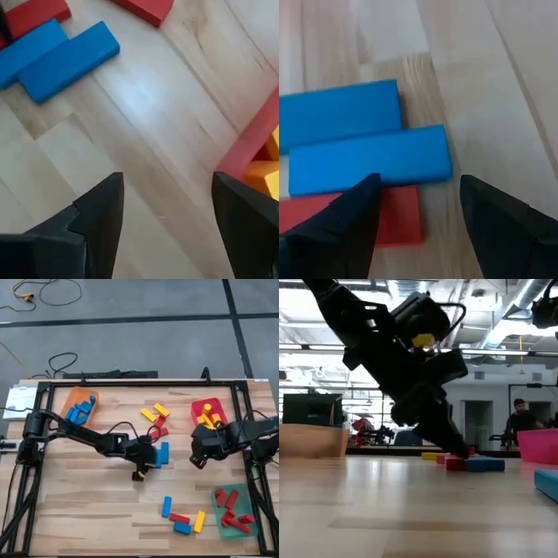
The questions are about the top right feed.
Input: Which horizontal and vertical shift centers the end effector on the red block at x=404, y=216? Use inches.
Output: Left by 0.3 inches, then down by 0.4 inches
